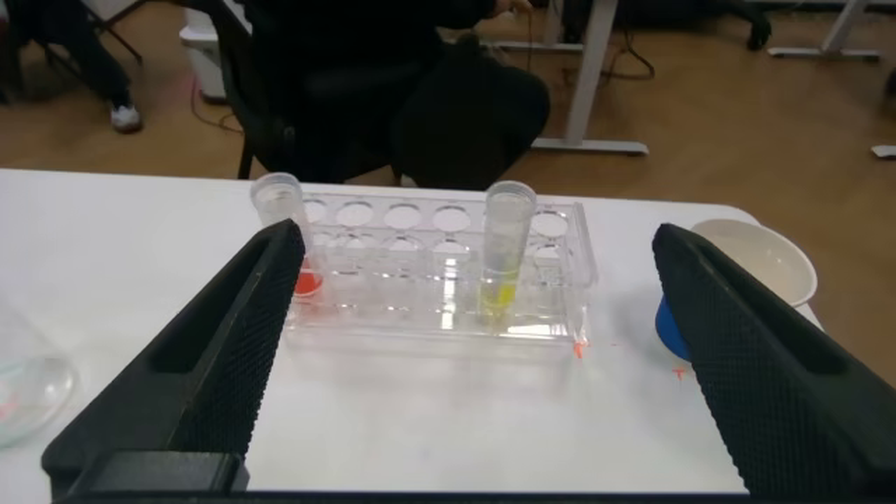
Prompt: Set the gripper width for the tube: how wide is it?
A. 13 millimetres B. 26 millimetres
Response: B

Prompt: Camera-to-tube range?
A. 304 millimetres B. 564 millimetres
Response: A

